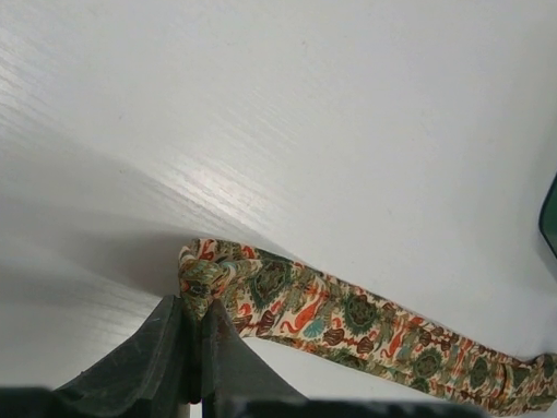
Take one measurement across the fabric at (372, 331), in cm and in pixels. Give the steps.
True size ≈ 4.7 cm
Edge pixels: (360, 369), (384, 299)
Size in the image = √((384 - 360)² + (369 - 299)²) = 74 px
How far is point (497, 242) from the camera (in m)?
0.402
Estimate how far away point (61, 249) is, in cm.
16.8
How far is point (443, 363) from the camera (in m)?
0.386
